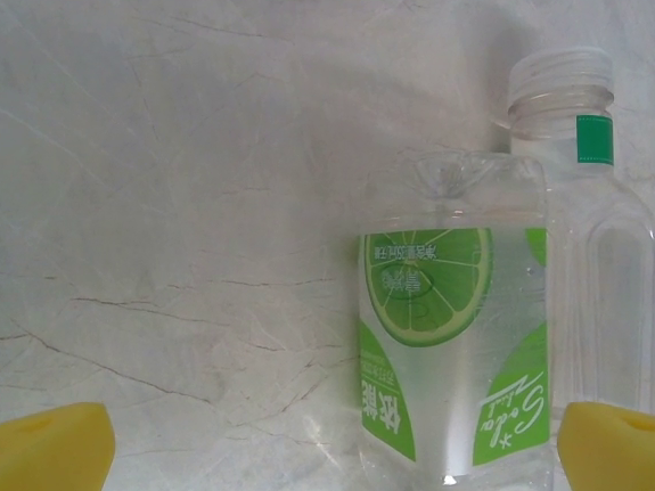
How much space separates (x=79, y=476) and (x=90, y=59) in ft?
0.39

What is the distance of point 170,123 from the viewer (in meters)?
0.15

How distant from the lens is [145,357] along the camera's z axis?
14.4 centimetres

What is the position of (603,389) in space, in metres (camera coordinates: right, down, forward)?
(0.099, 0.052, 0.157)

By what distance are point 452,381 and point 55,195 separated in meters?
0.13

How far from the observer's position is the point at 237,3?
16.1cm

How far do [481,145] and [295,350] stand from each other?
128 millimetres

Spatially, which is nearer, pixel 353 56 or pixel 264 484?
pixel 264 484

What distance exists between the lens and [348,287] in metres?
0.18

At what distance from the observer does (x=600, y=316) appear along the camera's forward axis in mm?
157

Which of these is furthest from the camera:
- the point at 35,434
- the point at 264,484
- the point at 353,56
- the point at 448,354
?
the point at 353,56

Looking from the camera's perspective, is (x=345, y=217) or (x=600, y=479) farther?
(x=345, y=217)

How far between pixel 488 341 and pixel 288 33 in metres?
0.13

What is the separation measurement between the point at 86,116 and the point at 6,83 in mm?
22

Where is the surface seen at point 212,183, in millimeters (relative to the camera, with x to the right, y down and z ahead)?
(-40, -21, 155)

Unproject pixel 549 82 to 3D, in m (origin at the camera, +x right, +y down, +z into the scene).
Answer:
(0.091, -0.067, 0.182)

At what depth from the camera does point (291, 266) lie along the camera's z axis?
6.57 inches

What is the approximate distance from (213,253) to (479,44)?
6.21 inches

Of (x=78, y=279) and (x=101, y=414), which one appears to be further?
(x=78, y=279)

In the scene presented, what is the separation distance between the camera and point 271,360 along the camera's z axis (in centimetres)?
16.3

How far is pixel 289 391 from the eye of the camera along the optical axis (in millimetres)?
165

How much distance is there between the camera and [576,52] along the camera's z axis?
17.9 cm

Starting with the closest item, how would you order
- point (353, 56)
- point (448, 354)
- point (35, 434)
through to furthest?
point (35, 434), point (448, 354), point (353, 56)
